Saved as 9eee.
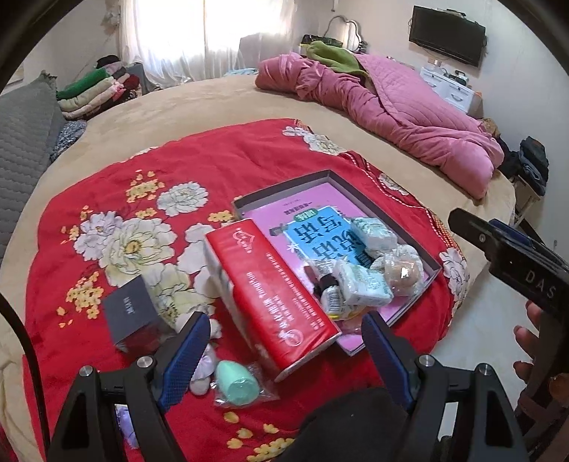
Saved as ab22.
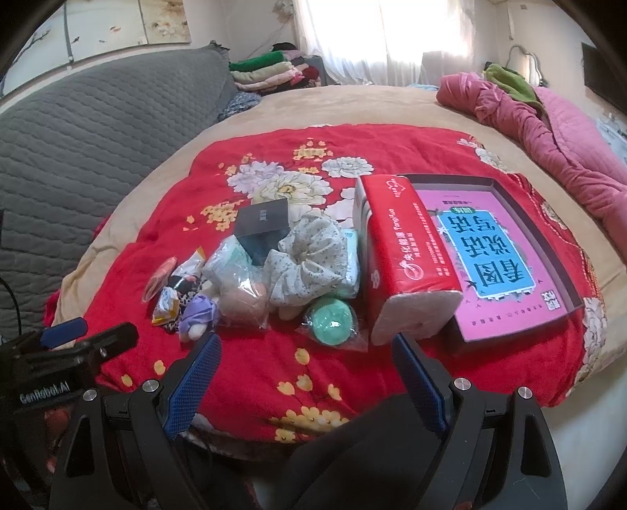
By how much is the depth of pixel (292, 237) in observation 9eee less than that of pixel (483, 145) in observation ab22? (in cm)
16.9
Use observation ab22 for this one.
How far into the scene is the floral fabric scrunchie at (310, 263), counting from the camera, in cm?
21.7
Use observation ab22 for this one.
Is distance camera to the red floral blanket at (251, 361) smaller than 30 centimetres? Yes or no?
yes
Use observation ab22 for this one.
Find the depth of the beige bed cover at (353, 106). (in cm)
87.7
